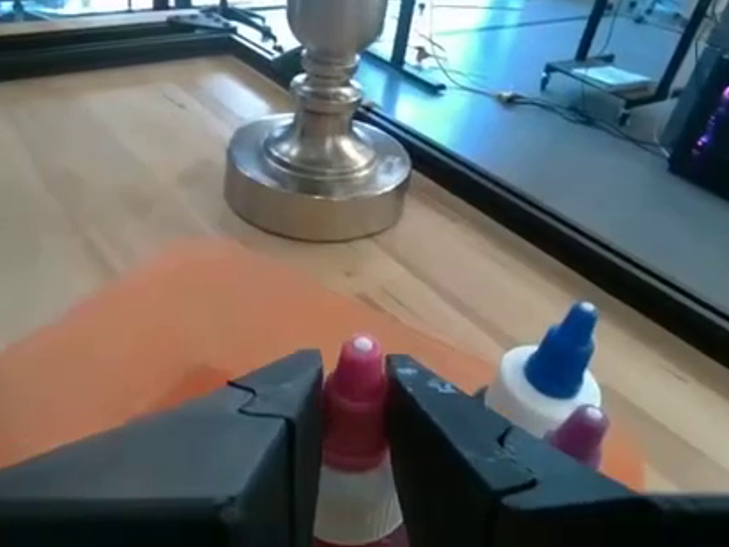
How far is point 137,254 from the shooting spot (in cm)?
32.1

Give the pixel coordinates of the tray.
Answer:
(108, 374)

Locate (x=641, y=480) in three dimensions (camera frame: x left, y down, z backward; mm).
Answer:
(-115, 87, -251)

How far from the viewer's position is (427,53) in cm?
329.4

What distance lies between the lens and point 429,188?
1.411 ft

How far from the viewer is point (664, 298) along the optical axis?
337mm

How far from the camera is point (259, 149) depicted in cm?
37.5

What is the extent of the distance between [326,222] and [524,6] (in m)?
4.708

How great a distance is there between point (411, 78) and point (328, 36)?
9.525 ft

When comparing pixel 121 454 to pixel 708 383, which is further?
pixel 708 383

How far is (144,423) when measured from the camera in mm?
66

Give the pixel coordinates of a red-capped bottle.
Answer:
(351,436)

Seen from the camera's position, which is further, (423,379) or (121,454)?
(423,379)

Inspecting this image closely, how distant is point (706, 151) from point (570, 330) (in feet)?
9.135

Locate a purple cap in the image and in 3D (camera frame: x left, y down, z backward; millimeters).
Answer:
[581,434], at (-52, 39, -146)

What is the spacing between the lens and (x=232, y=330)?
0.284 metres

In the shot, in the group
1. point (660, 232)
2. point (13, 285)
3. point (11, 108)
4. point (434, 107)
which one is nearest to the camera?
point (13, 285)

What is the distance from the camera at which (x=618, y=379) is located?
298 millimetres

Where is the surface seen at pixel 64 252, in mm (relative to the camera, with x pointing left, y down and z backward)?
(172, -12, -312)

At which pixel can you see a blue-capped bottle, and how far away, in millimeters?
(551, 374), 151 millimeters

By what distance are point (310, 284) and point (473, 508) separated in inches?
10.30
